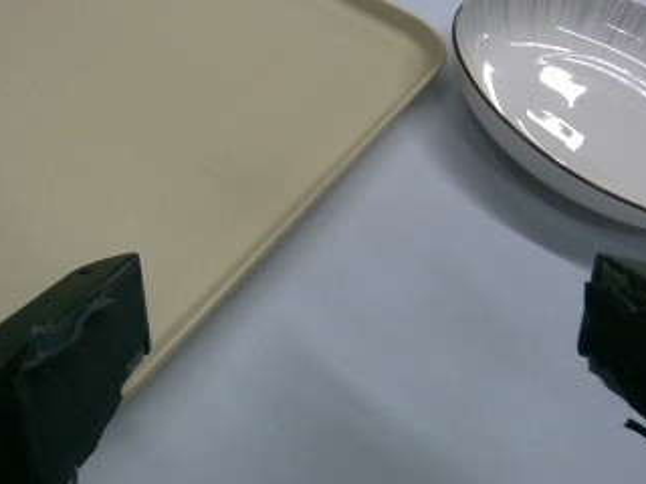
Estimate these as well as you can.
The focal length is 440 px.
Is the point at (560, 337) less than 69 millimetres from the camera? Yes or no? No.
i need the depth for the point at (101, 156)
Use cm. 17.5 centimetres.
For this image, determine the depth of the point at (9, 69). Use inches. 7.6 inches.
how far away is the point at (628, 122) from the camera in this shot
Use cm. 24.4 centimetres.
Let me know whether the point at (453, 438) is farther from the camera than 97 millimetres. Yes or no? Yes.
